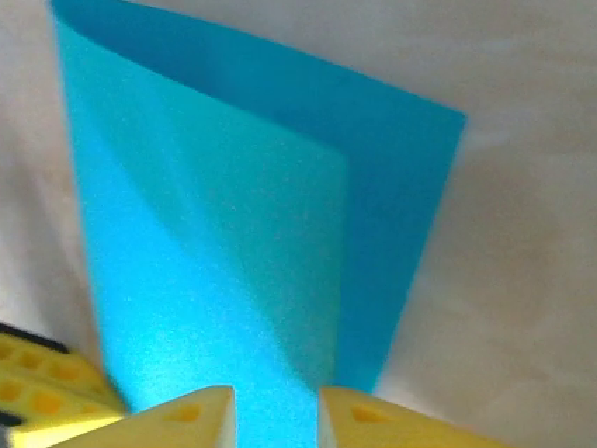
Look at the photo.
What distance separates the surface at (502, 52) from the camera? 7.5 centimeters
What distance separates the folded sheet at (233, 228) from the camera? 11.4 centimeters
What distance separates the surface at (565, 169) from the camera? 7.3 centimeters
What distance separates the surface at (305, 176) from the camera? 9.9 centimeters
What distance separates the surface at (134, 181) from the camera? 12.8 centimeters
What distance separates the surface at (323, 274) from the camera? 10.4 centimeters
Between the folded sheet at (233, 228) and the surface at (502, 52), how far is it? 6.1 centimeters
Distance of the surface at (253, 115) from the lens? 10.1 centimeters
